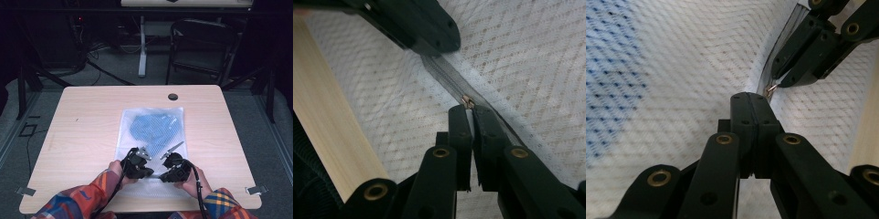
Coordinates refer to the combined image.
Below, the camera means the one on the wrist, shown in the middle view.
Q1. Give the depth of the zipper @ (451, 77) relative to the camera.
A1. The zipper @ (451, 77) appears at a camera distance of 0.111 m.

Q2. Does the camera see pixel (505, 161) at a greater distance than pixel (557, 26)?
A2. No

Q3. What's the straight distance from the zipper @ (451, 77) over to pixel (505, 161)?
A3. A straight line from the zipper @ (451, 77) to pixel (505, 161) would be 0.060 m long.

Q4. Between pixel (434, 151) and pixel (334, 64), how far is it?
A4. The direct distance between pixel (334, 64) and pixel (434, 151) works out to 0.129 m.

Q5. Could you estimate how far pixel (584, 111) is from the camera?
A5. Relative to the camera, pixel (584, 111) sits at a depth of 0.101 m.

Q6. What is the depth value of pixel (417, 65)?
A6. The distance between the lens and pixel (417, 65) is 0.134 m.

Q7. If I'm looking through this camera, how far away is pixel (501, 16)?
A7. The camera is separated from pixel (501, 16) by 0.121 m.

